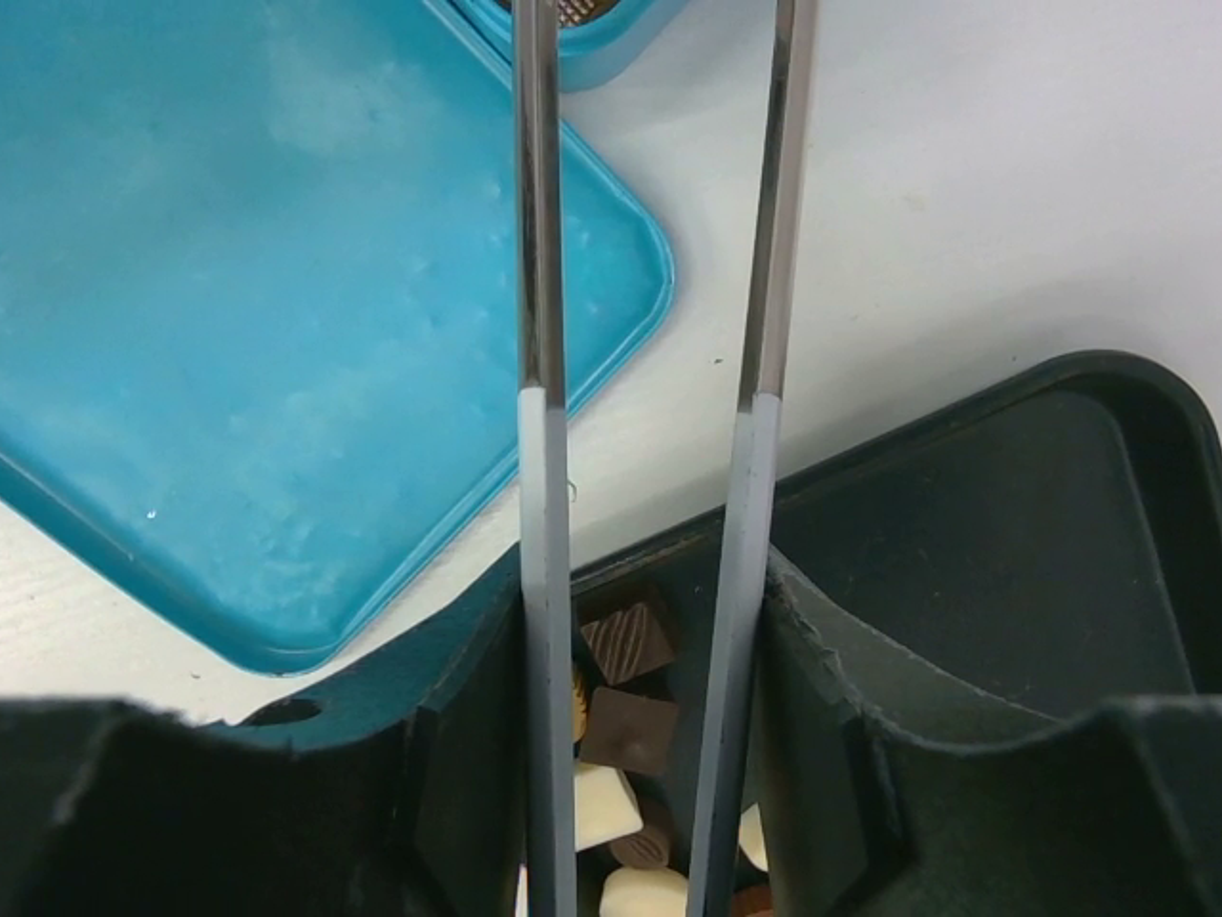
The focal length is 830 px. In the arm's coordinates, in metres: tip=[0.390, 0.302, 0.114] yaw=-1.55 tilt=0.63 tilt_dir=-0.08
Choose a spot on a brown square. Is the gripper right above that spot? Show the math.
Brown square: pixel (634, 721)
Spot straight below the gripper: (620, 430)
Offset right in the picture ≈ 0.002 m
Offset up in the picture ≈ -0.089 m
Picture right, in the arm's axes = (cos(yaw), sin(yaw)) = (cos(-1.55), sin(-1.55)) = (0.021, -1.000)
Picture up, in the arm's axes = (-sin(yaw), cos(yaw)) = (1.000, 0.021)
Move = offset right · picture right + offset up · picture up = 0.002 · (0.021, -1.000) + (-0.089) · (1.000, 0.021) = (-0.089, -0.004) m
Goal = tip + move = (0.390, 0.302) + (-0.089, -0.004) = (0.301, 0.298) m
Distance to move = √((-0.089)² + (-0.004)²) = 0.089 m
Lined up (within 0.02 m)? 0.089 ≥ 0.02, so no
